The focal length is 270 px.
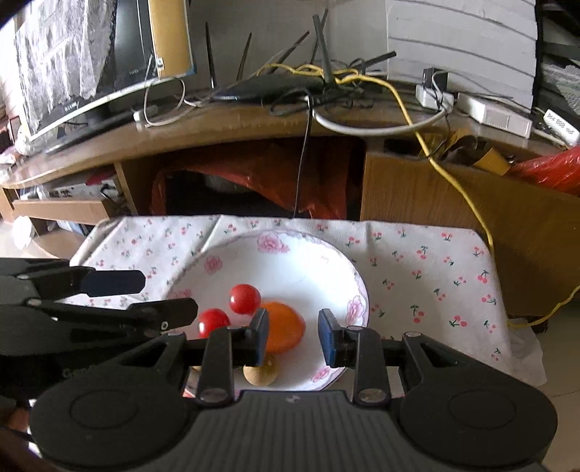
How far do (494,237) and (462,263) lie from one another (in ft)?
0.27

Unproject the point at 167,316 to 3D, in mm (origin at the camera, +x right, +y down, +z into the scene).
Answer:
(-74, 37, 144)

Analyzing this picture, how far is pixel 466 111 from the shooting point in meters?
0.36

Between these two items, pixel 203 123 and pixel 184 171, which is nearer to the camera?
pixel 203 123

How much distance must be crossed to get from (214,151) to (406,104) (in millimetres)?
346

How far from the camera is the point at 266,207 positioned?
449 mm

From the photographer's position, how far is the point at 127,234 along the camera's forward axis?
0.37 meters

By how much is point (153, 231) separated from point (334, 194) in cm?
30.5

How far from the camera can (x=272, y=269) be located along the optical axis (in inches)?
10.85

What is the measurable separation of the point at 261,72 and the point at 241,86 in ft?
0.36

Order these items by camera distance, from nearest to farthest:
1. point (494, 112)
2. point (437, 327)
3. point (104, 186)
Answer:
point (437, 327), point (494, 112), point (104, 186)

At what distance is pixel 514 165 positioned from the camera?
22.4cm

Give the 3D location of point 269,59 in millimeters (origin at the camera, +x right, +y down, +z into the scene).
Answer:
(-56, -476, 544)

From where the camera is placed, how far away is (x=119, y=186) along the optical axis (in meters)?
0.42

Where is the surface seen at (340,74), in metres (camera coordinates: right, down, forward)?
(0.085, -0.318, 0.403)

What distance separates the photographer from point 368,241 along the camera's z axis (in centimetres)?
29.7

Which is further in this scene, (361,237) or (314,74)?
(314,74)

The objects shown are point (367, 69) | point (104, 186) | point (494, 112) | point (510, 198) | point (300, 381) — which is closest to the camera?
point (300, 381)

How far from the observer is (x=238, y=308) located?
0.23 meters

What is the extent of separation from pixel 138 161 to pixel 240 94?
218mm

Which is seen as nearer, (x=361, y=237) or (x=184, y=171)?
(x=361, y=237)

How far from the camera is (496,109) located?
0.970 feet

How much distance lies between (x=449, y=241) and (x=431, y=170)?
0.08 m
